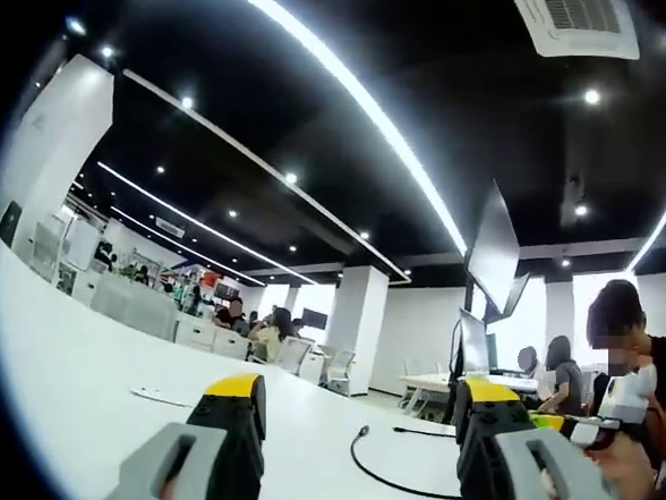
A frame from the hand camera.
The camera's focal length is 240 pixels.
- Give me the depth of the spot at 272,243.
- 538.3 cm
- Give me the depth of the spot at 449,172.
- 240.2 cm
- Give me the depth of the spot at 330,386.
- 335.0 cm
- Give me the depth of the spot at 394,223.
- 367.6 cm
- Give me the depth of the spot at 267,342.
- 231.8 cm
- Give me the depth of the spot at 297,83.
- 189.6 cm
